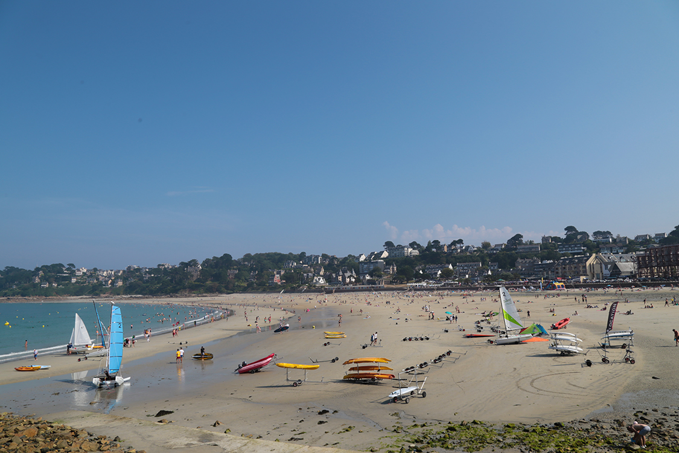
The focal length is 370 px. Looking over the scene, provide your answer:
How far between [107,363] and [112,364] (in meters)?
0.25

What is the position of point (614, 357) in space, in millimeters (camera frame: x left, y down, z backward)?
(-14358, 6863, -19188)

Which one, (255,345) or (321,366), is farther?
(255,345)

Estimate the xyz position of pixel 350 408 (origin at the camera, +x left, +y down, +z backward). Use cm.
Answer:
(-41, 692, -1396)

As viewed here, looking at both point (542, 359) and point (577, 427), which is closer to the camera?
point (577, 427)

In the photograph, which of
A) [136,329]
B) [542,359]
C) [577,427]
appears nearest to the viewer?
[577,427]

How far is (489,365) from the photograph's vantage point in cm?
1925

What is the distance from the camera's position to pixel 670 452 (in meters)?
8.85

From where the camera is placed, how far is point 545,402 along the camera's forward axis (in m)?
13.3

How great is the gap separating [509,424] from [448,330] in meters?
22.6

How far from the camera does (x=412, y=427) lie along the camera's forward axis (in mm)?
11641

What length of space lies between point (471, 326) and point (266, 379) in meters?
23.1

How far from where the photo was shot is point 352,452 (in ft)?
30.6

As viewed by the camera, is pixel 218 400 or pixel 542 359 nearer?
pixel 218 400

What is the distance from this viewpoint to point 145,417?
14.2 meters

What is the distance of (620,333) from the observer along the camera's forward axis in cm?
2109

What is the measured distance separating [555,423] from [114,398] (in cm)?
1846

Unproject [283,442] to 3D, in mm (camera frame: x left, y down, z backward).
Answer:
(1635, 6284, -10688)

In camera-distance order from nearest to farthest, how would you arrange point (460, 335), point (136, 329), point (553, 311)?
point (460, 335) < point (553, 311) < point (136, 329)

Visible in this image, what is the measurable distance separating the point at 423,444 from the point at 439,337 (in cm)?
2084

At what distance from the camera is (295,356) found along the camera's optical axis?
2578 cm

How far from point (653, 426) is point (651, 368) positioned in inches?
335

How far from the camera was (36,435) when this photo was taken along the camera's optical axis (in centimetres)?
1173
